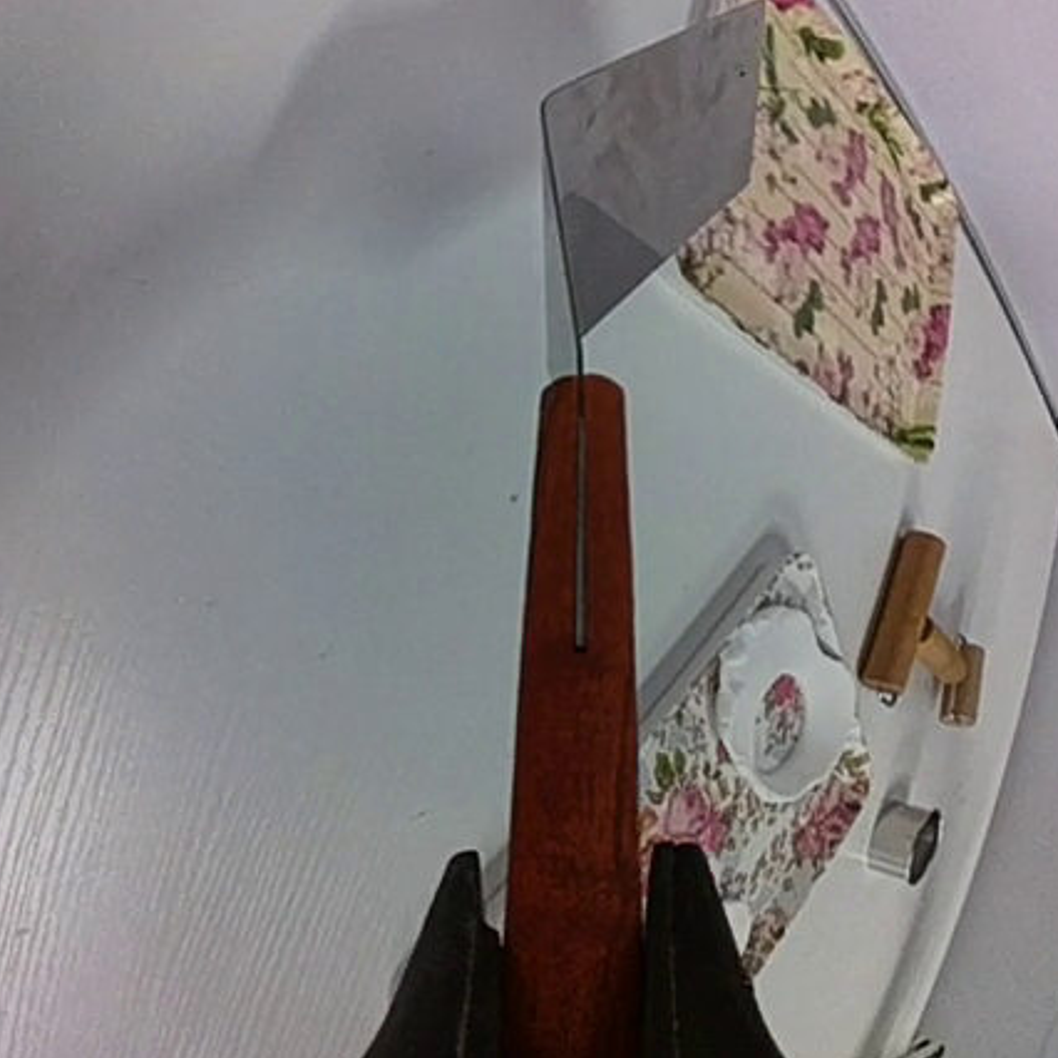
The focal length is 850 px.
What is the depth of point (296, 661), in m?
0.242
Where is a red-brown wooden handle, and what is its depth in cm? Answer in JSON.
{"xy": [572, 927], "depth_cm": 7.4}
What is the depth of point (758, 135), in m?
0.393
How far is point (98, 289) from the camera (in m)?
0.195
